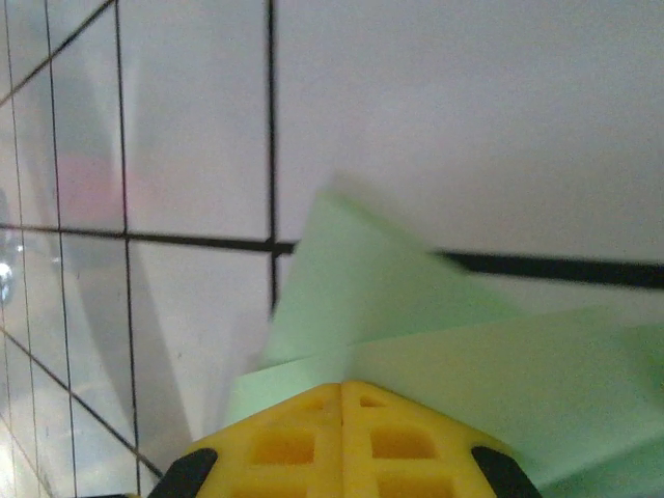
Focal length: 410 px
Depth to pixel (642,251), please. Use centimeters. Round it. About 6 centimeters
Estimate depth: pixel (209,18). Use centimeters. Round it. About 13 centimeters
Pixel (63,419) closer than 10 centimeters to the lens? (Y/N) N
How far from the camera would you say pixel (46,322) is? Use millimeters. About 281 millimeters
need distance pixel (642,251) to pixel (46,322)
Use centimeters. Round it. About 33 centimeters
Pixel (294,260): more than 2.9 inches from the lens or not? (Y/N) Y
